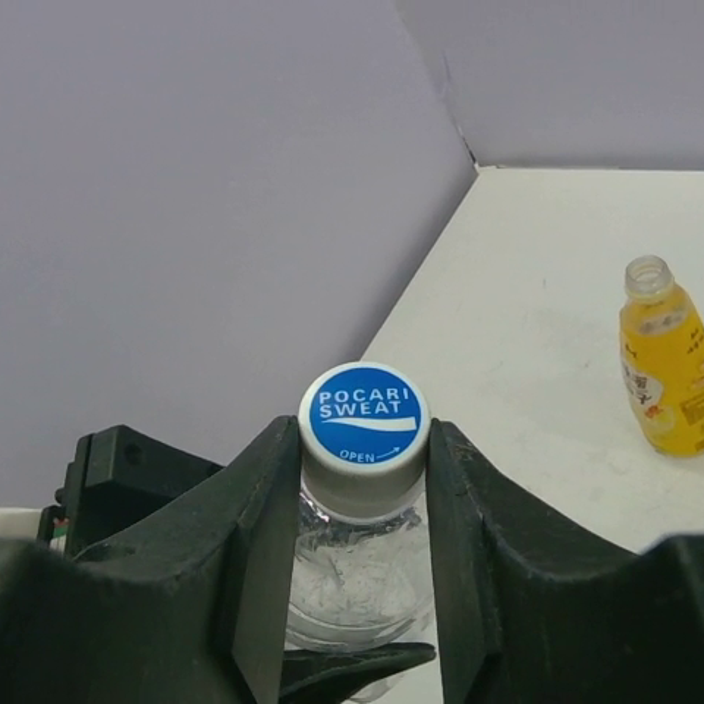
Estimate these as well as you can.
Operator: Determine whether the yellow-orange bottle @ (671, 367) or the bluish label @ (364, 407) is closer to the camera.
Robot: bluish label
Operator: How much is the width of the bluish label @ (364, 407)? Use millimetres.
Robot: 24
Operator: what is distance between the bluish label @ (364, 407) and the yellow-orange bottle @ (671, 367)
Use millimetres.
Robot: 393
